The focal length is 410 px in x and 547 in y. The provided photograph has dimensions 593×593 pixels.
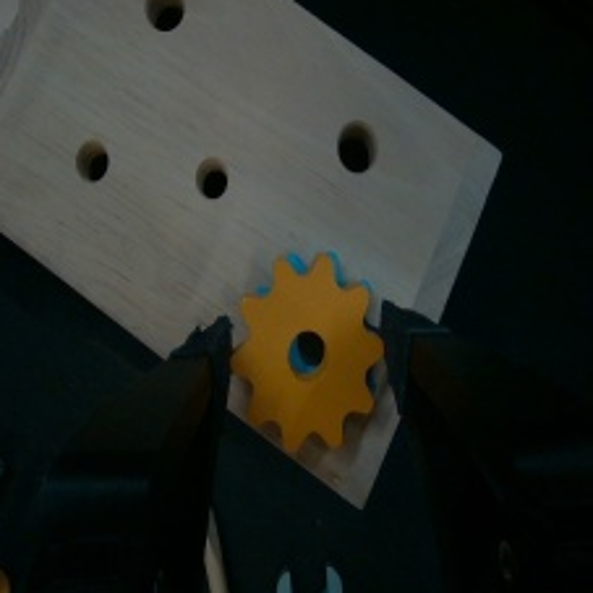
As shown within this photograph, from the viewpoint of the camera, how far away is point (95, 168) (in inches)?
6.62

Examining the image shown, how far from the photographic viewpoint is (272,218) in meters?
0.16

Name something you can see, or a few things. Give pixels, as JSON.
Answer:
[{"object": "orange gear", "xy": [306, 359]}]

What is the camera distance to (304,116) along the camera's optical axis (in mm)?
162

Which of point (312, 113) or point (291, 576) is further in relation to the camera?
point (291, 576)

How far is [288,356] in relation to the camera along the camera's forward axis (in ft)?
0.47

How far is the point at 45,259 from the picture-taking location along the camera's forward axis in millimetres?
156

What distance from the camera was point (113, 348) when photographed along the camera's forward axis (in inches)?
10.94

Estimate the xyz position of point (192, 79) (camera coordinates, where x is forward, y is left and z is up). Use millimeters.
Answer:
(161, 42, 65)

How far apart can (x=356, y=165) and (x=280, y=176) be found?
36mm

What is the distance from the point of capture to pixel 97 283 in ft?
0.51

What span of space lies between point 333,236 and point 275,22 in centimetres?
7.0

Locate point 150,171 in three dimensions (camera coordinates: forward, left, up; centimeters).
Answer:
(15.9, 5.8, 3.7)

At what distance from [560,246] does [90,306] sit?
0.34 m

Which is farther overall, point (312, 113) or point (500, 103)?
point (500, 103)

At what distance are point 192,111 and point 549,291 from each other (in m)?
0.27

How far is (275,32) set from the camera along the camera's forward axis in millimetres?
163

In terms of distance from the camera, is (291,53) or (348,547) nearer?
(291,53)
